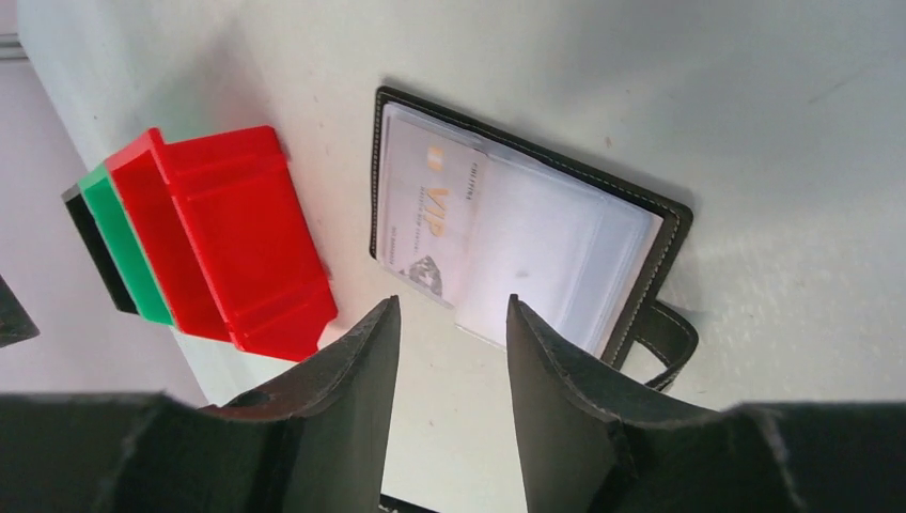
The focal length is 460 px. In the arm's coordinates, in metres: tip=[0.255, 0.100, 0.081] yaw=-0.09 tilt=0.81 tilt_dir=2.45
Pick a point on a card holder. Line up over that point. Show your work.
Card holder: pixel (501, 219)
Spot straight below the gripper: (550, 246)
Offset right in the image ≈ -0.025 m
Offset up in the image ≈ 0.005 m
Image right, in the arm's axes = (cos(yaw), sin(yaw)) = (cos(-0.09), sin(-0.09)) = (0.996, -0.090)
Image up, in the arm's axes = (-sin(yaw), cos(yaw)) = (0.090, 0.996)
Move = offset right * image right + offset up * image up = -0.025 * (0.996, -0.090) + 0.005 * (0.090, 0.996) = (-0.024, 0.007) m
New position = tip + move = (0.255, 0.100) + (-0.024, 0.007) = (0.231, 0.107) m
Distance to move = sqrt((-0.024)^2 + 0.007^2) = 0.025 m
Lined up to begin with (within 0.02 m)? 0.025 >= 0.02, so no
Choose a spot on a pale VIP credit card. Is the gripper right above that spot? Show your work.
Pale VIP credit card: pixel (432, 171)
Spot straight below the gripper: (550, 246)
Offset right in the image ≈ -0.064 m
Offset up in the image ≈ 0.019 m
Image right, in the arm's axes = (cos(yaw), sin(yaw)) = (cos(-0.09), sin(-0.09)) = (0.996, -0.090)
Image up, in the arm's axes = (-sin(yaw), cos(yaw)) = (0.090, 0.996)
Move = offset right * image right + offset up * image up = -0.064 * (0.996, -0.090) + 0.019 * (0.090, 0.996) = (-0.062, 0.025) m
New position = tip + move = (0.255, 0.100) + (-0.062, 0.025) = (0.193, 0.125) m
Distance to move = sqrt((-0.062)^2 + 0.025^2) = 0.067 m
Lined up (within 0.02 m)? 0.067 >= 0.02, so no
